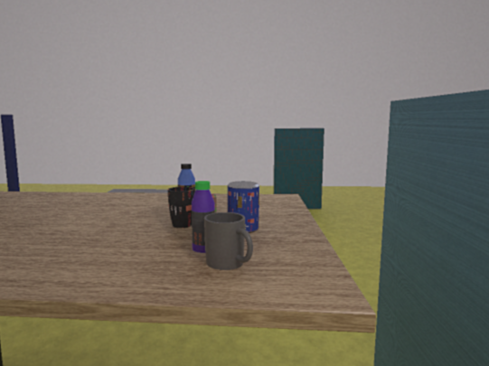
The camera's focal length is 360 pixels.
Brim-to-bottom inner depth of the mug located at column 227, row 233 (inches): 3.0
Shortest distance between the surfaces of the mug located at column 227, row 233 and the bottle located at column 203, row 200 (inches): 0.9
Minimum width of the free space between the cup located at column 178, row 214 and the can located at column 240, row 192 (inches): 3.2
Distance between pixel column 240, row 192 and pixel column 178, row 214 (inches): 6.4
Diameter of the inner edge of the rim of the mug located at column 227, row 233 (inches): 2.6
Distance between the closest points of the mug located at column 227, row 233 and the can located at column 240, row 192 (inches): 5.1
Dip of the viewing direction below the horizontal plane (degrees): 10
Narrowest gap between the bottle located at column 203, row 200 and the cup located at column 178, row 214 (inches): 4.5
